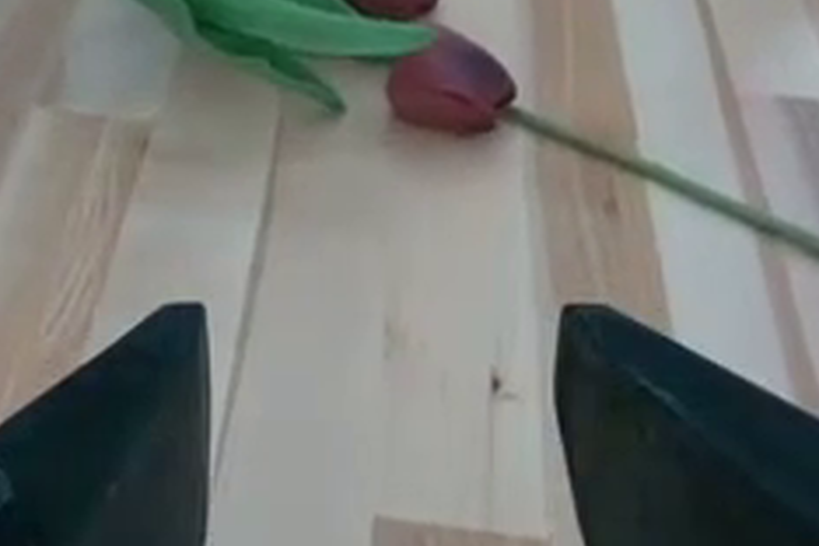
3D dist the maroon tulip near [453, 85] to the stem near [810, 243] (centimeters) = 13.5
